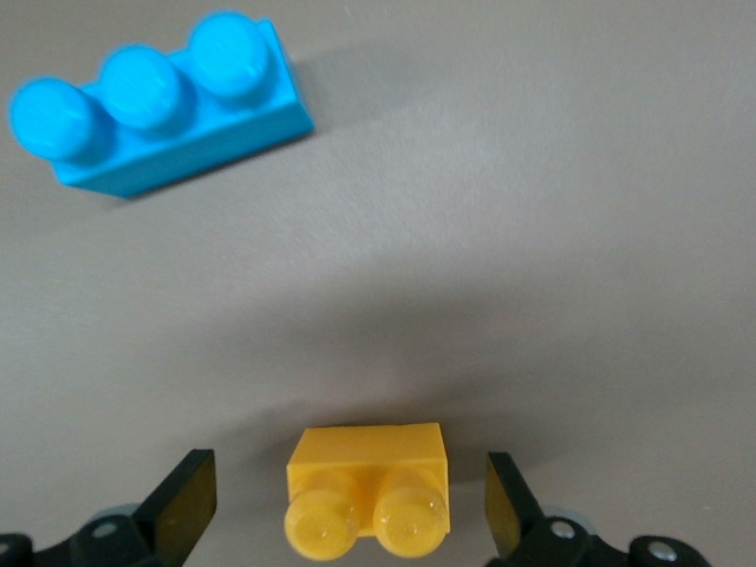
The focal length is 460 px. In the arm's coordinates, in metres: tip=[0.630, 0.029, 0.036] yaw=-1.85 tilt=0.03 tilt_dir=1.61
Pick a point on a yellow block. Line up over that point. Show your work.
Yellow block: at (367, 496)
Going straight down, the gripper lands at: (362, 414)
Error right in the image ≈ 0.004 m
Error up in the image ≈ -0.021 m
Image right, in the arm's axes = (cos(yaw), sin(yaw)) = (cos(-1.85), sin(-1.85)) = (-0.276, -0.961)
Image up, in the arm's axes = (-sin(yaw), cos(yaw)) = (0.961, -0.276)
Move = error right × image right + error up × image up = 0.004 × (-0.276, -0.961) + (-0.021) × (0.961, -0.276) = (-0.021, 0.002) m
Goal = tip + move = (0.630, 0.029) + (-0.021, 0.002) = (0.609, 0.031) m
Length of the move = √((-0.021)² + 0.002²) = 0.021 m
Already lined up (within 0.02 m)? 0.021 ≥ 0.02, so no
